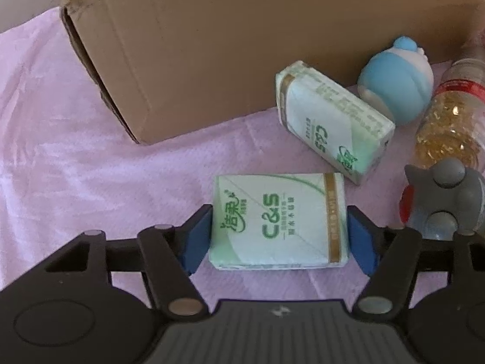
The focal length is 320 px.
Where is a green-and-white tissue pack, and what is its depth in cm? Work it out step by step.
Position in the image: (271, 222)
Edges: (276, 174), (279, 269)
Size in the image = √((279 - 276)² + (269 - 174)²) = 95 px
Actual size ≈ 4.3 cm
Distance = focal length × actual size / size in the image = 320 × 4.3 / 95 = 14.5 cm
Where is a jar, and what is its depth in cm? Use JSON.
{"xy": [458, 122], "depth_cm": 15.0}
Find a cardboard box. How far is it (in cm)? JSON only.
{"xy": [179, 56], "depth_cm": 14.3}
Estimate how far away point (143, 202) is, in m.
0.168
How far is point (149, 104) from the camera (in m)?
0.162
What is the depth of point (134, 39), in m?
0.127
